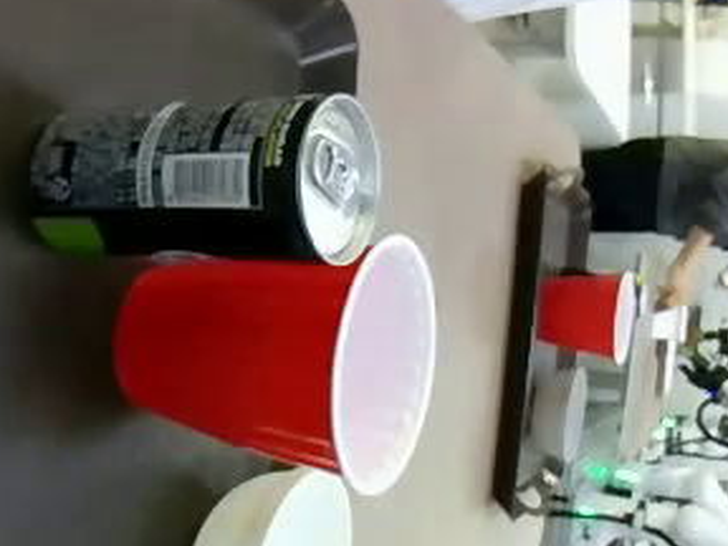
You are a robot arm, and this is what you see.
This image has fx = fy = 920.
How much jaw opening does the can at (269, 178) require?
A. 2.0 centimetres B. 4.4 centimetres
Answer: B. 4.4 centimetres
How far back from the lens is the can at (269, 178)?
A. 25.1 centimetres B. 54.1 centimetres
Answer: A. 25.1 centimetres
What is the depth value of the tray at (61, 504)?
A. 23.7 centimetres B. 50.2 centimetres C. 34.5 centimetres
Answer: C. 34.5 centimetres
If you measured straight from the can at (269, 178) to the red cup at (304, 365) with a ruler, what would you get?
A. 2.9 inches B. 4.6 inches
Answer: A. 2.9 inches
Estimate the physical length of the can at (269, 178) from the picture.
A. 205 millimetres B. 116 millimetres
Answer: B. 116 millimetres
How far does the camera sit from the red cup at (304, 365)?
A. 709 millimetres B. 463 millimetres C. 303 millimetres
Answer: C. 303 millimetres
